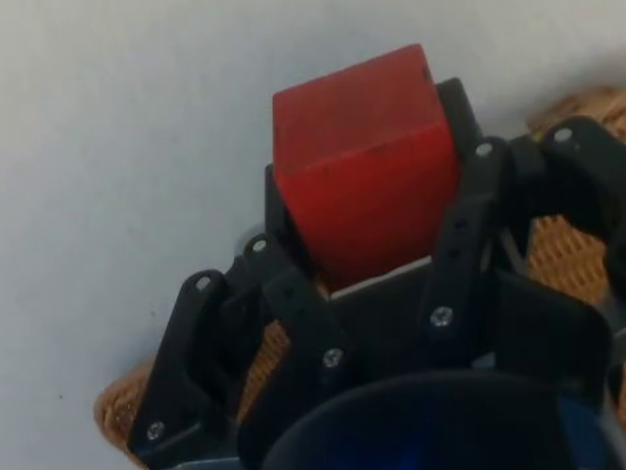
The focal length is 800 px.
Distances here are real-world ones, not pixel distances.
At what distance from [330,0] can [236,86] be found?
0.219 ft

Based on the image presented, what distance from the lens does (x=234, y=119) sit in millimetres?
438

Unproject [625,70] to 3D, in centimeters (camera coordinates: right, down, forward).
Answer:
(15.4, -8.1, 41.4)

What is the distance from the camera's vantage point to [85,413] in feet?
1.934

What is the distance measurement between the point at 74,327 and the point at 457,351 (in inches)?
17.56

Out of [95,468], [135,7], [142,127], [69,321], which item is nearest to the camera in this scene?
[135,7]

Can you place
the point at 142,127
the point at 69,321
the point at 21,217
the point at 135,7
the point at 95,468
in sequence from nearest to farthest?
the point at 135,7 < the point at 142,127 < the point at 21,217 < the point at 69,321 < the point at 95,468

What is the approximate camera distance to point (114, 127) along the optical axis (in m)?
0.444

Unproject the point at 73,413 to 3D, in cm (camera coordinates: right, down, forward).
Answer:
(-17.9, 13.3, 59.0)

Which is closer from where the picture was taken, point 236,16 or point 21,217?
point 236,16

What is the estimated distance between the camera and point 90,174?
463 mm

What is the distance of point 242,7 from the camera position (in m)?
0.401

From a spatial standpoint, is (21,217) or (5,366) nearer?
(21,217)

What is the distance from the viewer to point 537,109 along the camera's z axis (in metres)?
0.428

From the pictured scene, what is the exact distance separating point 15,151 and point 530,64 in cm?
28.3

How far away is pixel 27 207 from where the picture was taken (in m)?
0.479

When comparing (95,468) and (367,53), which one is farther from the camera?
(95,468)

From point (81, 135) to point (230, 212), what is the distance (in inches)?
3.74

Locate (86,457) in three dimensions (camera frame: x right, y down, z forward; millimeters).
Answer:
(-177, 174, 620)

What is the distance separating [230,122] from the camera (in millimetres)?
439

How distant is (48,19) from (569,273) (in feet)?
1.034

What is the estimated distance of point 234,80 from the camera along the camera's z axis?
424mm

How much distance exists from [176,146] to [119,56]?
0.058 m
